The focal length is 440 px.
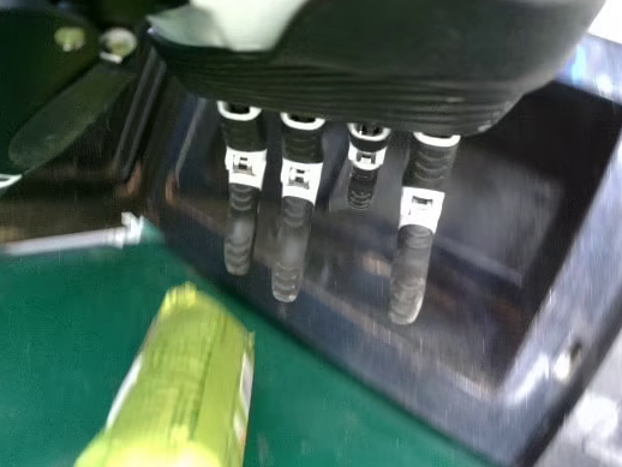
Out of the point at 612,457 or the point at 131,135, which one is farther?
the point at 131,135

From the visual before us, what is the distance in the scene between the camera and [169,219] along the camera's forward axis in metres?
0.368

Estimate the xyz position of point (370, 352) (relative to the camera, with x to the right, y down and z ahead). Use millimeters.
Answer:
(38, 76, 275)

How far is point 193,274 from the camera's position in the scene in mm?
345

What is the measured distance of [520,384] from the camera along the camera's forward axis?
0.221 m

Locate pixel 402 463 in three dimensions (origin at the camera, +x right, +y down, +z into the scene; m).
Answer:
(0.049, 0.128, 0.220)

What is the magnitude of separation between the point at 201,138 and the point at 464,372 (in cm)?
27.0

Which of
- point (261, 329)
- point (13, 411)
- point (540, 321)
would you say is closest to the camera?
point (13, 411)

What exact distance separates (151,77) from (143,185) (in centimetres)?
9.4

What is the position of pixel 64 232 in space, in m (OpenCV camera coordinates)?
(-0.184, 0.001, 0.297)

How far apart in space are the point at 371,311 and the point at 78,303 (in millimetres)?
187

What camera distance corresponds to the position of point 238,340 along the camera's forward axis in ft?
0.668

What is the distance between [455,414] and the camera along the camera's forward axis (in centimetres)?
24.2

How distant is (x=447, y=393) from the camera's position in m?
0.246

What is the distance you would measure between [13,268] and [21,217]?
3.7 cm

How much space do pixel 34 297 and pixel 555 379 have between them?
0.991ft

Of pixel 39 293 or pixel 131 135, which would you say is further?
pixel 131 135

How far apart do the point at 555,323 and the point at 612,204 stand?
0.231 ft

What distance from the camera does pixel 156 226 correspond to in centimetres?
37.3

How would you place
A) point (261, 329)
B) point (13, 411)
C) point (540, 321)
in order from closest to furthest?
1. point (13, 411)
2. point (540, 321)
3. point (261, 329)

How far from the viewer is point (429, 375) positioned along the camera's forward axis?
0.253 m

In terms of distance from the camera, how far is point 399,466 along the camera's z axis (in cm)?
21.7
